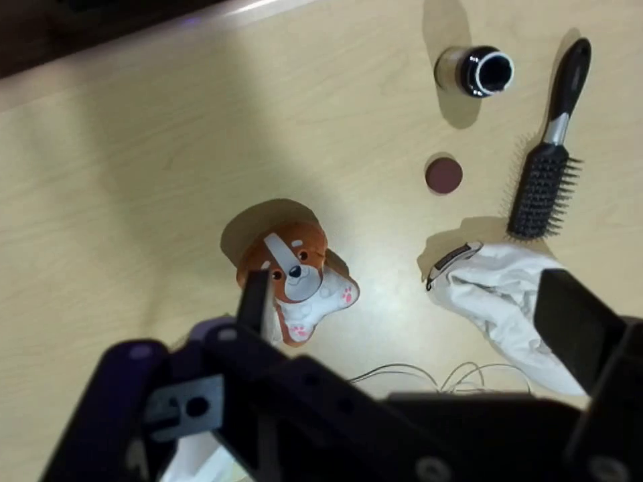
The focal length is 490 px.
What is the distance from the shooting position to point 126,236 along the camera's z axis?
52.6cm

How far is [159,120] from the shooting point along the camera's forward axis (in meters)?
0.491

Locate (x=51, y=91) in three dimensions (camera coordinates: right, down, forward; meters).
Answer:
(-0.257, -0.143, 0.466)

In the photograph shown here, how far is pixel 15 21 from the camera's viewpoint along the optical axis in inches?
41.35

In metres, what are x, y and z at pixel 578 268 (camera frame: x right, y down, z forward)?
(0.340, 0.036, 0.656)

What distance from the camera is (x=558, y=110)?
55.4 centimetres

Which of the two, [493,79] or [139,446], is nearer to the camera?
[139,446]

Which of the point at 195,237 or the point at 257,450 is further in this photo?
the point at 195,237

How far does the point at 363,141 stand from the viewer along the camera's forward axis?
21.11 inches

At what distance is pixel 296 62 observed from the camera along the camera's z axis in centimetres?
49.4

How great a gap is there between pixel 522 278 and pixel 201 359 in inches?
21.49

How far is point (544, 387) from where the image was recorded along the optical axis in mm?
718

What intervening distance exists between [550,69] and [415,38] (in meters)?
0.163

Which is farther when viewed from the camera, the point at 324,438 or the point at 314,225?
the point at 314,225

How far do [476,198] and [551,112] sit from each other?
126 millimetres

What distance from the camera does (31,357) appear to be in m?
0.558

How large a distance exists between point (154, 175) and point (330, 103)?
0.198 meters
